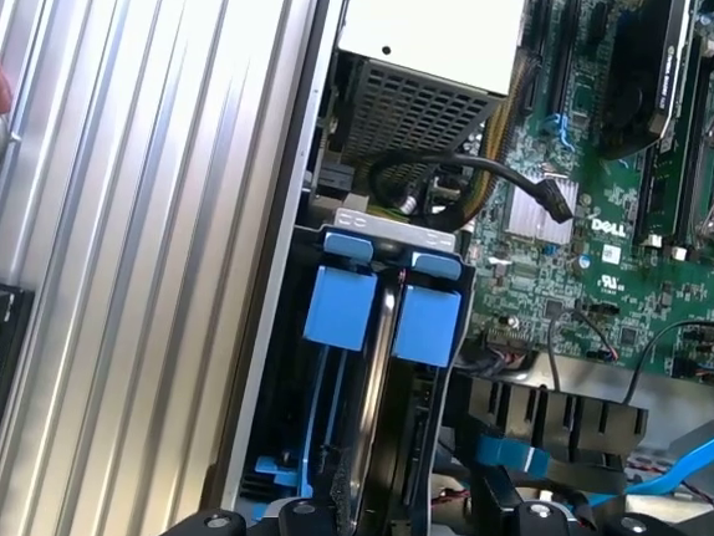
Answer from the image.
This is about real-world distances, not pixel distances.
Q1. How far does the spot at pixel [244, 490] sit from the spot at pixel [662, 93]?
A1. 29.7 centimeters

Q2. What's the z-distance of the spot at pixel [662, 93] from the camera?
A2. 27.1 centimeters

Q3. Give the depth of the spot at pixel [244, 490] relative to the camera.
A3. 19.8 centimeters

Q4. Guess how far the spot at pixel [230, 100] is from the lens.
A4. 33.4 centimeters

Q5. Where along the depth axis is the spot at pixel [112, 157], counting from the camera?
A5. 32.0 centimeters

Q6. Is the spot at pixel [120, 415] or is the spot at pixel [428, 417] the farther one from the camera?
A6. The spot at pixel [120, 415]

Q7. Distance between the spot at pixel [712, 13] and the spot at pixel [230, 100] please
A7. 35.6 centimeters

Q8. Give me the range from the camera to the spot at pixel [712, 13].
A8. 35.8 centimeters

